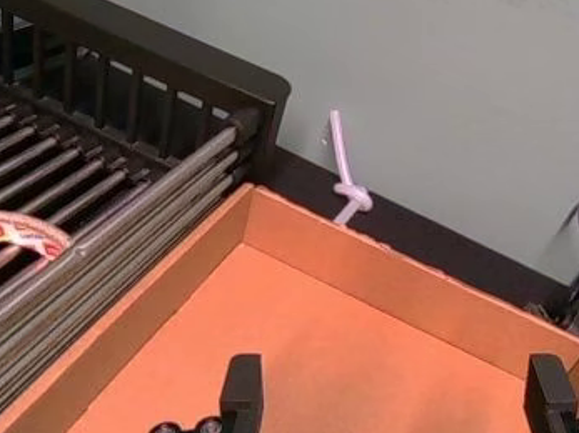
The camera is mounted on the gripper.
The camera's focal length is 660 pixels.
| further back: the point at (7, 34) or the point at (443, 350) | The point at (7, 34). |
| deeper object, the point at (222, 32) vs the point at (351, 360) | The point at (222, 32). |
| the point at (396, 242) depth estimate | 41.0 cm. |
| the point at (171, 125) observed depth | 37.8 cm. |
